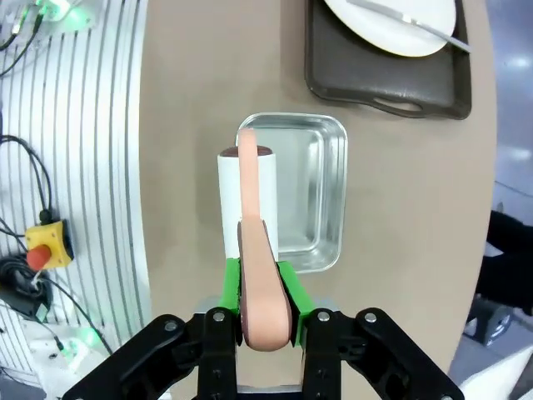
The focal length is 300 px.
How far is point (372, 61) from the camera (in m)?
0.373
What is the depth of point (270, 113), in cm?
31.3
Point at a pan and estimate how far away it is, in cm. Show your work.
Pixel: (312, 192)
Opposite edges: (288, 112), (333, 263)
Size in the image = sqrt((333 - 288)^2 + (263 - 112)^2) = 158 px
Physical size: about 18.5 cm
Distance from the camera = focal length * physical size / size in the image = 300 * 18.5 / 158 = 35.1 cm
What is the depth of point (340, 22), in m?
0.356
